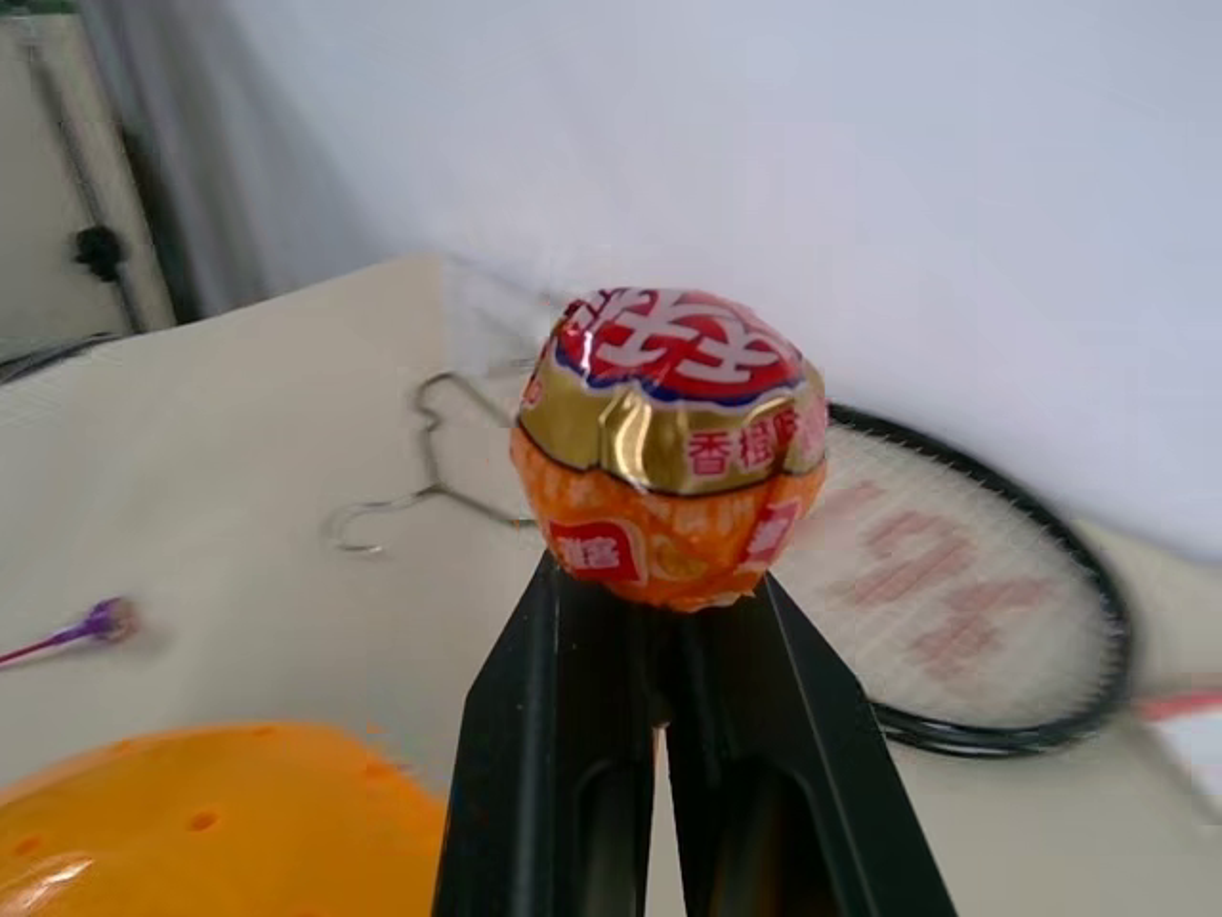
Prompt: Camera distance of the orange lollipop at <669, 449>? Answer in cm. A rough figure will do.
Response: Looks like 6 cm.

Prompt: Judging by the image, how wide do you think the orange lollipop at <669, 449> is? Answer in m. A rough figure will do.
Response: 0.03 m or so.

